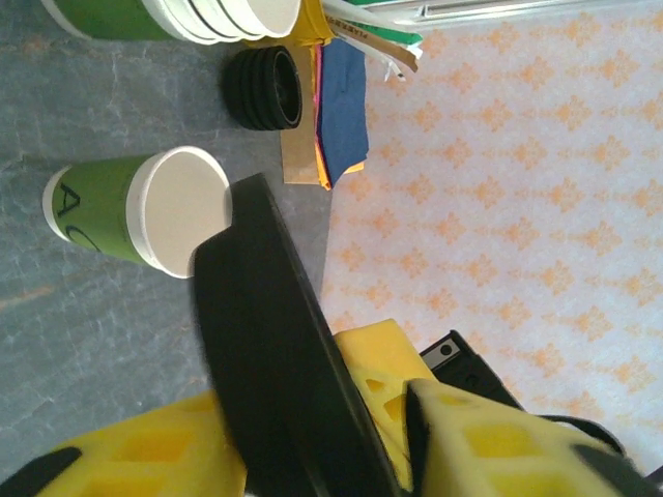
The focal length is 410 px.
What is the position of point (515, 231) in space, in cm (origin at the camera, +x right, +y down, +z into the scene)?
(33.5, -3.2, 71.9)

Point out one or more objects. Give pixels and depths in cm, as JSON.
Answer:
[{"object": "paper cup", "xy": [97, 212], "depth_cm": 25.3}, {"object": "blue napkins", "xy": [342, 103], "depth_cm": 61.2}]

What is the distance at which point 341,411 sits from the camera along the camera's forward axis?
6.0 cm

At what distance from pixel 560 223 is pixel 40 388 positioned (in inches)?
29.29

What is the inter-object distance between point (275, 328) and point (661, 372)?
80.7 centimetres

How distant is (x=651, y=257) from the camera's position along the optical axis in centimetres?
64.5

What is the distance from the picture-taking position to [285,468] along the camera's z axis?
60 millimetres

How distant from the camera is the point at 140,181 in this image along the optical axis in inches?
9.34

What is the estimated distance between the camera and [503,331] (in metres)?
0.72

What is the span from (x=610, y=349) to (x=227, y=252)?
30.67 inches

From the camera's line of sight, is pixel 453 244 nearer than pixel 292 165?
No

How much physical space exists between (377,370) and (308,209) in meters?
0.57

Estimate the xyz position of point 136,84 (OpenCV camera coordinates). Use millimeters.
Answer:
(-164, -143, 349)

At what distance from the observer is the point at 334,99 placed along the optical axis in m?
0.58

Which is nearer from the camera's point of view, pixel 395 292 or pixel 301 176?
pixel 301 176

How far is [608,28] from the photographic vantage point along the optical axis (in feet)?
2.22

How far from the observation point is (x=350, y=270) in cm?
82.8

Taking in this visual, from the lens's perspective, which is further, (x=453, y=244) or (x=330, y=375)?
(x=453, y=244)
